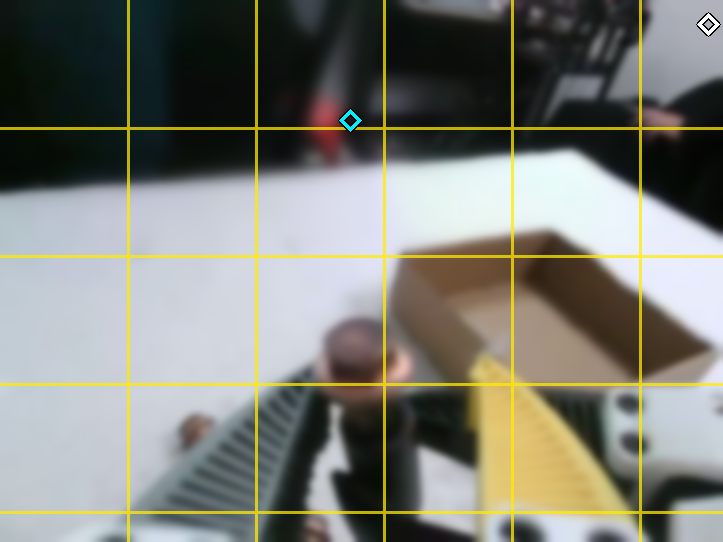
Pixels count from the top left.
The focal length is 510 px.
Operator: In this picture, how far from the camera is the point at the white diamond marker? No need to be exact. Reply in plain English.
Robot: Somewhere near 2.05 m.
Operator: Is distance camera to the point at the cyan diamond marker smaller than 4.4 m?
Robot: yes
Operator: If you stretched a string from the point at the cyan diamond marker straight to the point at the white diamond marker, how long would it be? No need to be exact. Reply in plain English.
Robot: That's roughly 1.53 m.
